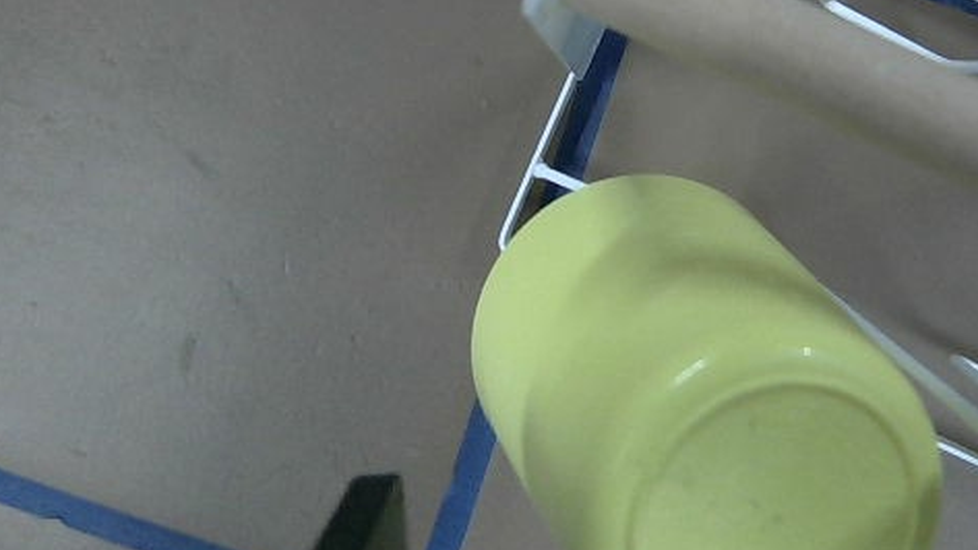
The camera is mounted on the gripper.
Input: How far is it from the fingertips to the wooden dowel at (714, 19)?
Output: The straight-line distance between the gripper tips and the wooden dowel at (714, 19) is 8.3 cm.
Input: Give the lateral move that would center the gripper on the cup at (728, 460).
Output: Centering the tool tip on the cup at (728, 460) calls for a sideways translation of 0.4 cm right.
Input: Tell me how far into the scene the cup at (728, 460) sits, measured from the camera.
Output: The camera is separated from the cup at (728, 460) by 13.6 cm.
